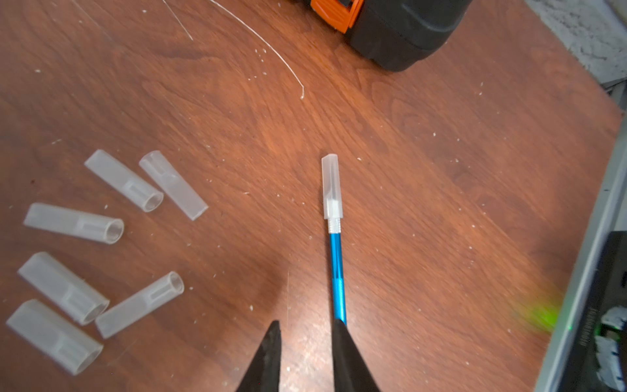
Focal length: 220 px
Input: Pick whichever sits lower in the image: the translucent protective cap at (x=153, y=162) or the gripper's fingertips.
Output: The gripper's fingertips.
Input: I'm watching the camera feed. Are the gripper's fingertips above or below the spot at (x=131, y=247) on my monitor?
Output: Below.
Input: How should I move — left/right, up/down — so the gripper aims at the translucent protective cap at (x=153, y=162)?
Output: 4 in left / 2 in up.
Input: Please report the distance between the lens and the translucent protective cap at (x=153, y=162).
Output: 5 in.
